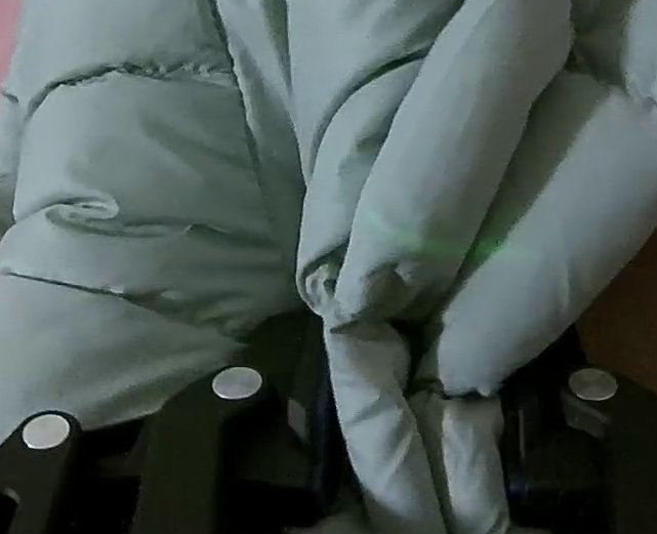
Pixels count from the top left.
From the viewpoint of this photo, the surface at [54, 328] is 11 centimeters away.
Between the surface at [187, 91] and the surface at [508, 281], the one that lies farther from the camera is the surface at [187, 91].
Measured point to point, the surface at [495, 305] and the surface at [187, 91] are 7 centimeters apart.
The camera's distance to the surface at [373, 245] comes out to 9 centimeters.
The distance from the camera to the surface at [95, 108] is 12 centimeters.
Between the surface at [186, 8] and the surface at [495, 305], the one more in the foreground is the surface at [495, 305].
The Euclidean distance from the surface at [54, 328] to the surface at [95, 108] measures 4 centimeters.
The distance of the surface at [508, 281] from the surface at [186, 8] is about 8 centimeters.
